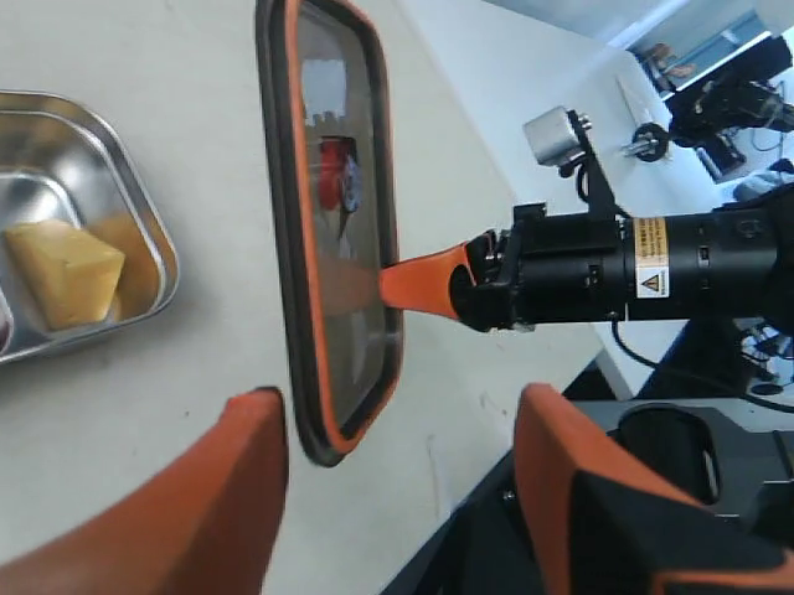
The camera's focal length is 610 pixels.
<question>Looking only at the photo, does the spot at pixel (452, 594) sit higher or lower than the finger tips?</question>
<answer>Lower</answer>
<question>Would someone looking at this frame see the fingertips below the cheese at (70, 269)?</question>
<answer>Yes</answer>
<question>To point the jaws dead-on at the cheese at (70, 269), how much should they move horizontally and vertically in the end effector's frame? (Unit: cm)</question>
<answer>Left 17.7 centimetres / down 4.5 centimetres</answer>
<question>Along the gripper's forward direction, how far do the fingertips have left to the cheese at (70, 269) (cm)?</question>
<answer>About 21.1 centimetres</answer>
